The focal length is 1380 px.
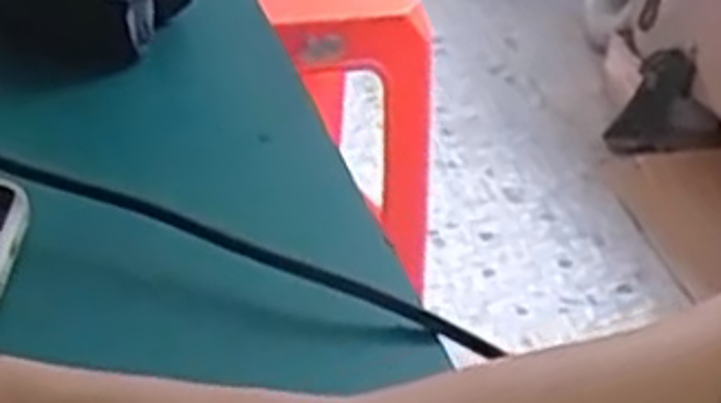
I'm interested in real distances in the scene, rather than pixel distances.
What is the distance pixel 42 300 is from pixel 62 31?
14.8 centimetres

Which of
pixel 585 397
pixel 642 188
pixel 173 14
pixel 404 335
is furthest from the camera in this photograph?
pixel 642 188

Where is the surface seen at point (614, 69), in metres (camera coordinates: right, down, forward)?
(0.435, -0.227, 2.443)

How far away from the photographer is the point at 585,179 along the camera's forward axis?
2248 mm

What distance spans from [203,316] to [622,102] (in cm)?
203.4

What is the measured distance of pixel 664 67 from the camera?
2280mm

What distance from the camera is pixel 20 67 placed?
1.776 feet

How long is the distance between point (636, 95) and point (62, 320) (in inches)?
77.78

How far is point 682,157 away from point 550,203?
0.281 m

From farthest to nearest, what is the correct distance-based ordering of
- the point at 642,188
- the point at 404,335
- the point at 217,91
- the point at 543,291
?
the point at 642,188, the point at 543,291, the point at 217,91, the point at 404,335

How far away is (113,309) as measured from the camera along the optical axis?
43.8cm

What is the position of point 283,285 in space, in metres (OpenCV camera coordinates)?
(-0.024, 0.026, 0.426)

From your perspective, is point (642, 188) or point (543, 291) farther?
point (642, 188)

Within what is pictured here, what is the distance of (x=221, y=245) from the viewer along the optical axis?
430 millimetres

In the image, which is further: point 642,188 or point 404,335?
point 642,188

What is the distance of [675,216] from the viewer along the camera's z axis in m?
2.242

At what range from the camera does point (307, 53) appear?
147.0 cm

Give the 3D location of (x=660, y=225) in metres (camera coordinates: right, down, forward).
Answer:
(0.471, 0.040, 2.232)

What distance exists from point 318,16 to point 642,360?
3.983 ft

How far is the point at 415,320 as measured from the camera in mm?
422

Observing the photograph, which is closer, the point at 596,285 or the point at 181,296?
the point at 181,296

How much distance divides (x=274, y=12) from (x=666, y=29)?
98.2 centimetres

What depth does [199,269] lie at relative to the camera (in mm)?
433
